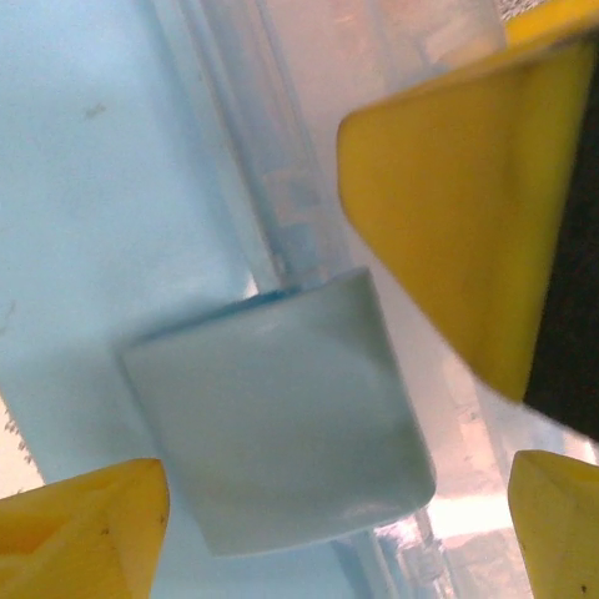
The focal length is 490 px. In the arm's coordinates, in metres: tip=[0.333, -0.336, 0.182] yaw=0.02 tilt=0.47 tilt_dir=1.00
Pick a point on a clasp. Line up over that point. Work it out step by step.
Clasp: at (276, 418)
Where the gripper would land: (339, 478)
Gap right in the image ≈ -0.012 m
Gap up in the image ≈ 0.012 m
Image right, in the arm's axes = (cos(yaw), sin(yaw)) = (cos(0.02), sin(0.02)) = (1.000, 0.020)
Image up, in the arm's axes = (-sin(yaw), cos(yaw)) = (-0.020, 1.000)
Move = gap right * image right + gap up * image up = -0.012 * (1.000, 0.020) + 0.012 * (-0.020, 1.000) = (-0.012, 0.012) m
New position = tip + move = (0.333, -0.336) + (-0.012, 0.012) = (0.321, -0.324) m
Length of the move = sqrt((-0.012)^2 + 0.012^2) = 0.017 m
Already lined up (within 0.02 m)? 0.017 < 0.02, so yes
